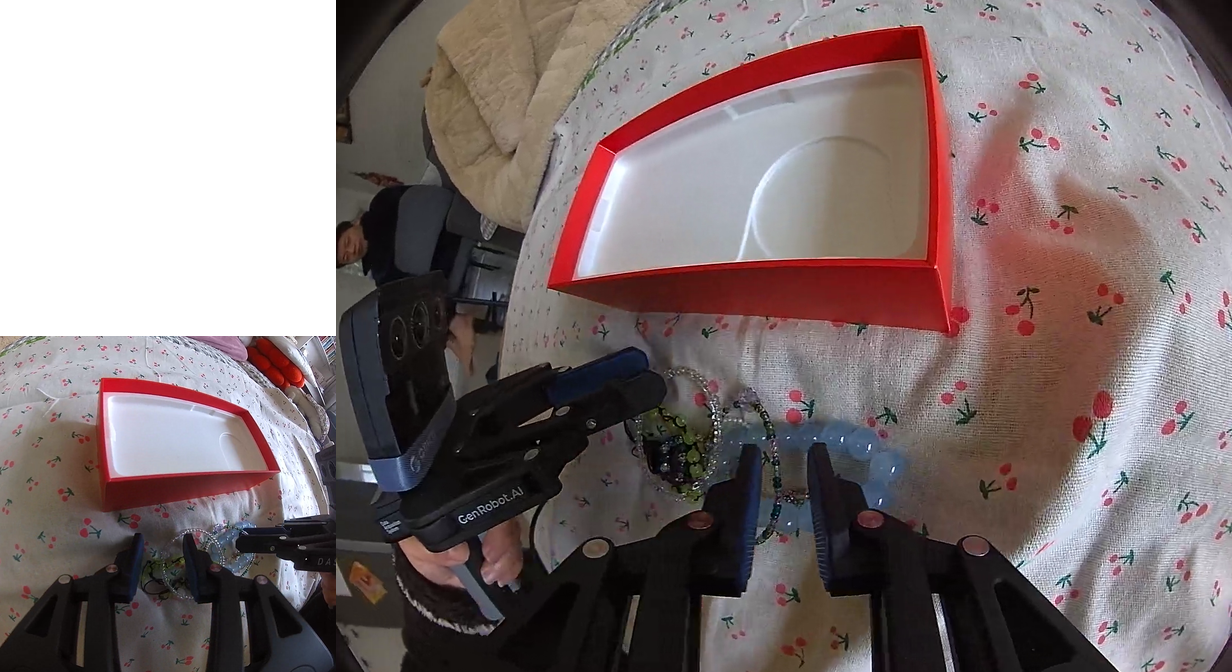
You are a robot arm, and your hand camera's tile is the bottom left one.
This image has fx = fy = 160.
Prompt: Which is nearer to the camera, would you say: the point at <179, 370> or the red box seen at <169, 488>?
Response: The red box seen at <169, 488>

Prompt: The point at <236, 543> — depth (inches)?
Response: ~5.7 in

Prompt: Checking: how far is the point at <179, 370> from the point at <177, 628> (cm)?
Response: ~38.9 cm

